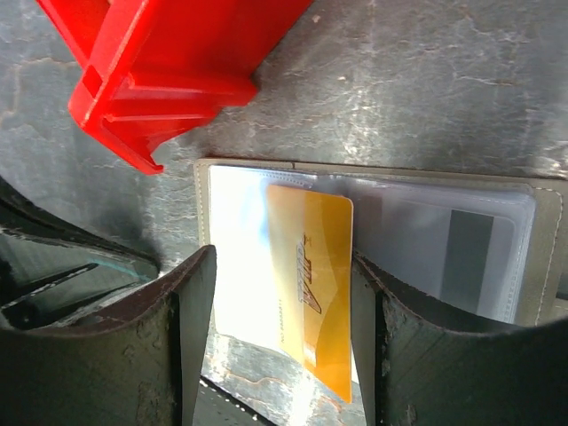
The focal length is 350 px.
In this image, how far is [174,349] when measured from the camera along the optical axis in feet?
0.30

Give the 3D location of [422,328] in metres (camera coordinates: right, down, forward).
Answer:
(0.027, 0.022, 0.067)

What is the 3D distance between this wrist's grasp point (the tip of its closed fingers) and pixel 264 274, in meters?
0.03

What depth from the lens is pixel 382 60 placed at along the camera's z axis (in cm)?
13.1

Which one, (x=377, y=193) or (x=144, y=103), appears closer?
(x=144, y=103)

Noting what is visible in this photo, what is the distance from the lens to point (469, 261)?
0.435 ft

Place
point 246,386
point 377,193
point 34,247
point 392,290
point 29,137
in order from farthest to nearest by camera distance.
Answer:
1. point 29,137
2. point 246,386
3. point 34,247
4. point 377,193
5. point 392,290

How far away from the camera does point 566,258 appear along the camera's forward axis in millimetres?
117

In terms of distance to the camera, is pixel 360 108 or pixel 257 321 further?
pixel 257 321

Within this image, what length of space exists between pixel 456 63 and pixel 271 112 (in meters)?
0.08

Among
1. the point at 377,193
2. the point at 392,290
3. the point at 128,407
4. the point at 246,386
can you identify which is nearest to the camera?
the point at 128,407

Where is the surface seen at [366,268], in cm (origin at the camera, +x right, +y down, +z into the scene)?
(2.8, 1.8, 11.6)

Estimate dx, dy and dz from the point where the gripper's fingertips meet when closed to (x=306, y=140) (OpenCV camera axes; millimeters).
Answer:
(13, -50, 5)

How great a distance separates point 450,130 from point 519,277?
0.06m

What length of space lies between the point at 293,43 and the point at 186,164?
0.09 metres

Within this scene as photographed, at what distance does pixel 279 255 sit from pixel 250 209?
0.03 meters

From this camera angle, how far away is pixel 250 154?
0.17m

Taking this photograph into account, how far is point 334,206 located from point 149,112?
0.242ft

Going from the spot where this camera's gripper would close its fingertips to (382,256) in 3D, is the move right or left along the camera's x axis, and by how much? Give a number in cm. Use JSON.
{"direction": "right", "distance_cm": 4.5}

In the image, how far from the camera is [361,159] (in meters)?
0.14

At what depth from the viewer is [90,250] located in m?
0.20

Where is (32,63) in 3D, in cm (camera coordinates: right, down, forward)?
(-18.0, -10.9, 24.8)

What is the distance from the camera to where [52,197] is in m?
0.28

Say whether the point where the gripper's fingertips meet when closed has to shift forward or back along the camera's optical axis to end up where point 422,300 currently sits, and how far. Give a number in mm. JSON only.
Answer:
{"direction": "back", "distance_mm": 61}

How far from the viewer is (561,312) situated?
12.1cm

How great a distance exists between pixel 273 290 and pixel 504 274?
99mm

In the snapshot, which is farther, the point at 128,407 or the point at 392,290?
the point at 392,290
